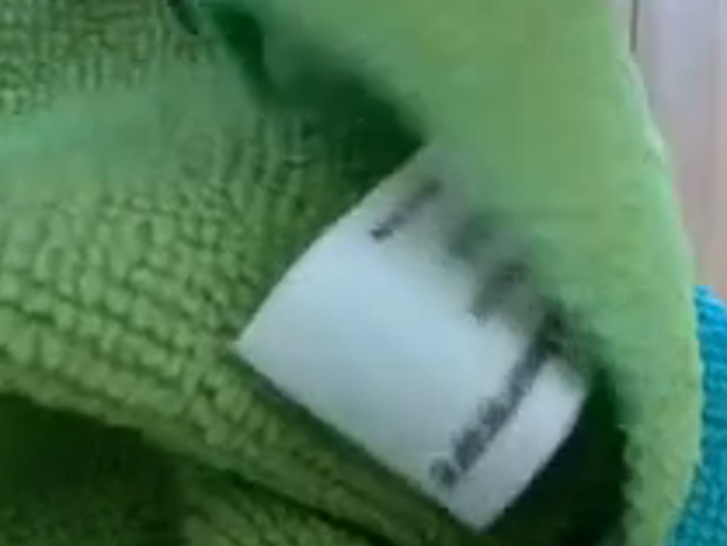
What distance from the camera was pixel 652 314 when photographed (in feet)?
0.28

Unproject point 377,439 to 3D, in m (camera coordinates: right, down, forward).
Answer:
(0.001, 0.013, 0.086)

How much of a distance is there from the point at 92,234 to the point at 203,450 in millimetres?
19

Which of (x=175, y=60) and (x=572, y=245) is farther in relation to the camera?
(x=175, y=60)

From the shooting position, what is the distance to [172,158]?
3.83 inches

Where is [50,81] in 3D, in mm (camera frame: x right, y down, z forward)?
(-30, -18, 116)

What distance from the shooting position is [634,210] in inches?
3.39

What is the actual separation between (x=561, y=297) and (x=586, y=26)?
0.02 m

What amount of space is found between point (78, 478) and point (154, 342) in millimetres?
18

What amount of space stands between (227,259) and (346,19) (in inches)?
0.82

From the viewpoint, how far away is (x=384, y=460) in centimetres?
8.8

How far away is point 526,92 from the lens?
0.09 m

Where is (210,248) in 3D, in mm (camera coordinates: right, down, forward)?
(-12, -2, 93)

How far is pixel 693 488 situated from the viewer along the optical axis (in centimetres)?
10.7

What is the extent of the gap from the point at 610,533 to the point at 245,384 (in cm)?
3.2

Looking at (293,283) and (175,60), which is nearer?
(293,283)

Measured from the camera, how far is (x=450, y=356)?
0.09m

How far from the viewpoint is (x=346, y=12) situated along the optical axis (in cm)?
9.1

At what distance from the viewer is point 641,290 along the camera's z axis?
0.09 meters

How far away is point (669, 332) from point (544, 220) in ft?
0.04
